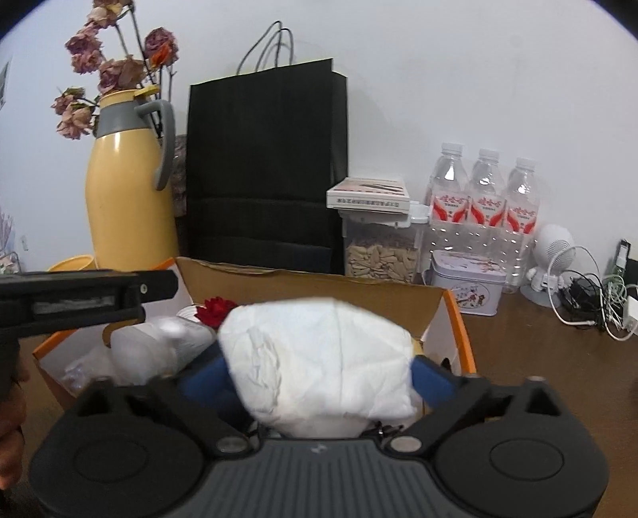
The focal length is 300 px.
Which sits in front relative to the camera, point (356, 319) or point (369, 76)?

That's point (356, 319).

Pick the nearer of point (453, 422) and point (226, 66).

That would be point (453, 422).

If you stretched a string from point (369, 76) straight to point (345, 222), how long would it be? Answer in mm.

It's about 263 millimeters.

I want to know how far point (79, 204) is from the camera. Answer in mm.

Maybe 677 millimeters.

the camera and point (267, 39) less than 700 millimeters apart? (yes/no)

Yes

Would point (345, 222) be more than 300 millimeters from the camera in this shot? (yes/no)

Yes

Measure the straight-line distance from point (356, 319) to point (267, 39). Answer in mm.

Best guess: 545 millimeters.

